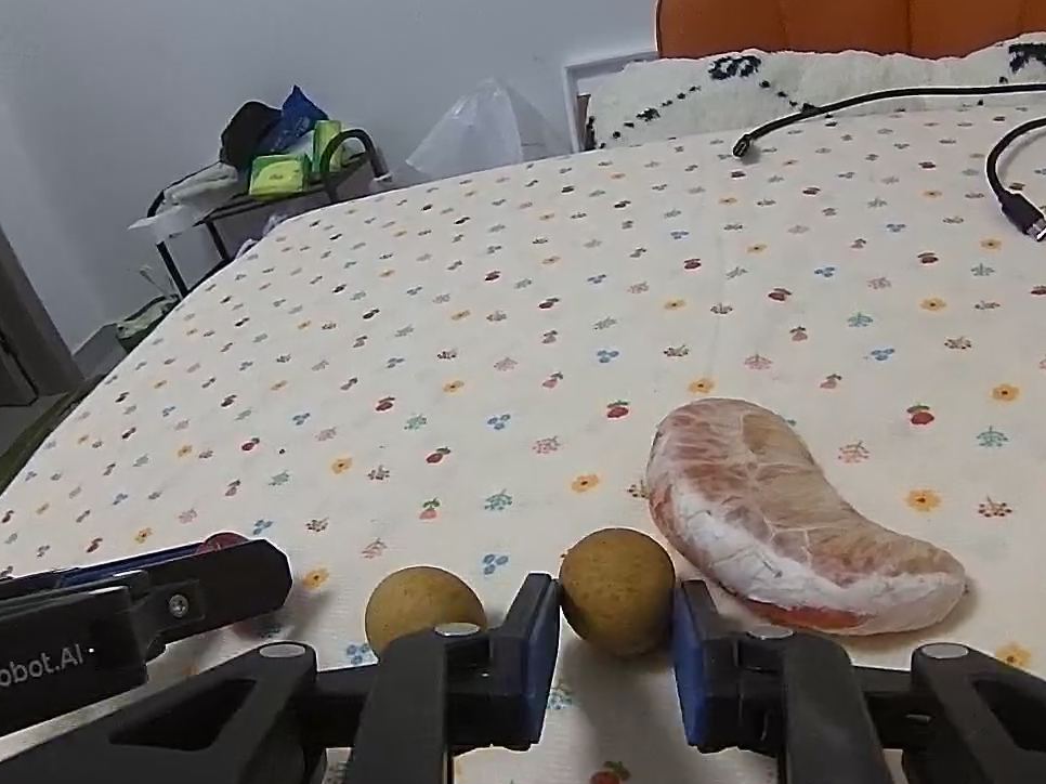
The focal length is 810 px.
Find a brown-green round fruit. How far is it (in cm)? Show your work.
Location: (618, 578)
Edge pixels: (608, 652), (623, 529)
Span in pixels = √((623 − 608)² + (652 − 529)²) = 124 px
Real span ≈ 2.2 cm
Depth = focal length × real span ÷ span in pixels = 810 × 2.2 ÷ 124 = 14.4 cm
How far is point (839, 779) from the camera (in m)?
0.064
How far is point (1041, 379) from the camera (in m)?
0.204
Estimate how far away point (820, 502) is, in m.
0.175
